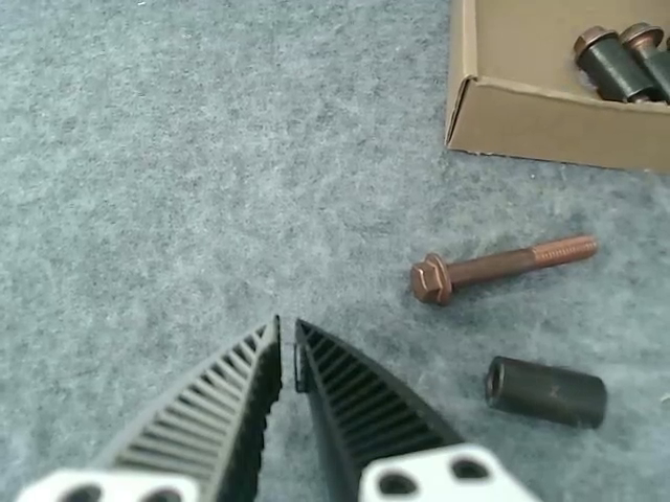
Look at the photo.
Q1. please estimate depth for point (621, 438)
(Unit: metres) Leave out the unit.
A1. 0.153

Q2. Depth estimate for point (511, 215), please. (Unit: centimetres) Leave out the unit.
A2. 19.1

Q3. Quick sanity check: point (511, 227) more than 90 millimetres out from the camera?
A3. Yes.

